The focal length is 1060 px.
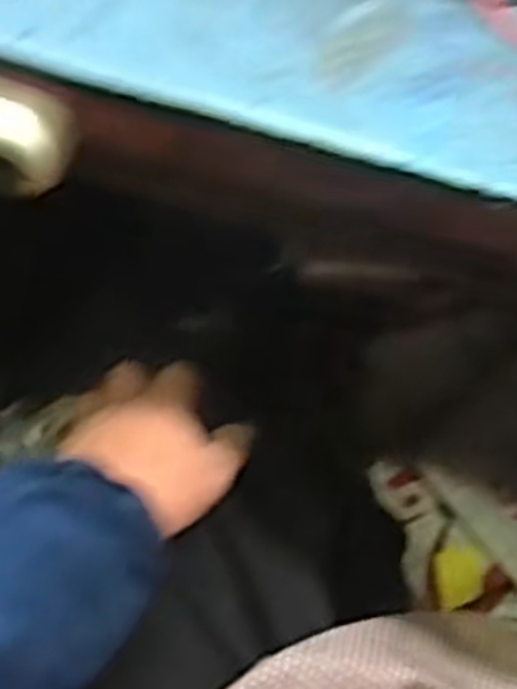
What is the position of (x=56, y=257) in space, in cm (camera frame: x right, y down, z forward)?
(-21.3, -9.2, 112.8)

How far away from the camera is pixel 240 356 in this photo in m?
1.156

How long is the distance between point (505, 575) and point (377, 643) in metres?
0.472

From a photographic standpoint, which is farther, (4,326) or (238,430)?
(4,326)

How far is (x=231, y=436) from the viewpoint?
0.614m

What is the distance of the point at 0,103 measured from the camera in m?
0.467

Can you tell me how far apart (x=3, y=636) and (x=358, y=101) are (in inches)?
10.13

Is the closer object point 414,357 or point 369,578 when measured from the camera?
point 369,578

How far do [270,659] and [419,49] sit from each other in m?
0.338

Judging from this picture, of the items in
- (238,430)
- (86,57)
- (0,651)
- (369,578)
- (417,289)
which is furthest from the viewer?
(417,289)

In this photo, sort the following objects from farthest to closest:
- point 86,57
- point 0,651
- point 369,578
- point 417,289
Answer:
point 417,289, point 369,578, point 86,57, point 0,651

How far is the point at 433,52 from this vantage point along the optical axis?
17.86 inches

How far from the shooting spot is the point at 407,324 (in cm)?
111.1

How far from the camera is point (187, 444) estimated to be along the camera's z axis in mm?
571

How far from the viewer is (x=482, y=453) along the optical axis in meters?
1.102

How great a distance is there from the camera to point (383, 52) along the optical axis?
0.453 meters

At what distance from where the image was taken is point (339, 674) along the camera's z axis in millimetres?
600

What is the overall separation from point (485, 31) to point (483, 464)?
2.312ft

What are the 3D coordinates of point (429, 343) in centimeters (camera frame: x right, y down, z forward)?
(17.9, 0.0, 110.7)

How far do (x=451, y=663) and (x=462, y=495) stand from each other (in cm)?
45.2

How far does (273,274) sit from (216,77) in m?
0.690

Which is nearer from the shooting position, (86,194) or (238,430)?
(238,430)

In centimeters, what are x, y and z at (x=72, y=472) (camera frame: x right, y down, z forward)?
(-8.9, 6.2, 50.9)
